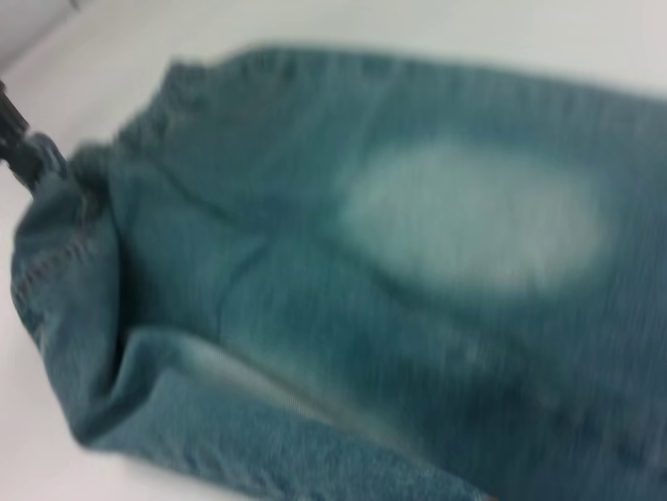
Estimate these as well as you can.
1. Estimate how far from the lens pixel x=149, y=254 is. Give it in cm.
46.2 centimetres
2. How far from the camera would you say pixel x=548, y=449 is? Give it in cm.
27.4 centimetres
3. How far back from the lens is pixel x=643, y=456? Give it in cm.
25.8 centimetres
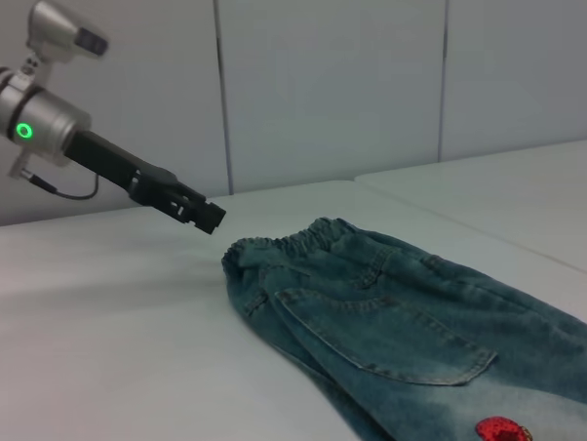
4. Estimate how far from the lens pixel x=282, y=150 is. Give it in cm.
93.3 centimetres
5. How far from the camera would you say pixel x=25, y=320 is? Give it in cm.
52.2 centimetres
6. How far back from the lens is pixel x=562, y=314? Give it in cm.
44.0 centimetres
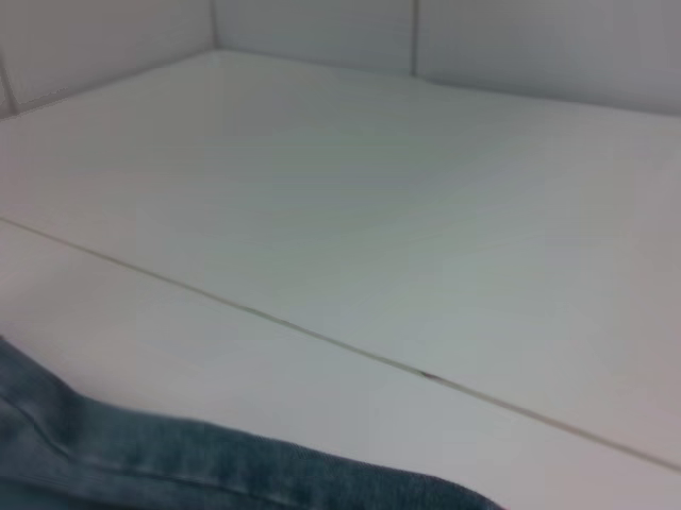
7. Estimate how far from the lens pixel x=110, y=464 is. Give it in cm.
34.2 centimetres
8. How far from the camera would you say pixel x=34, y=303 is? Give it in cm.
48.9 centimetres
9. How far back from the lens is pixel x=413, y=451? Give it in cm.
35.0 centimetres
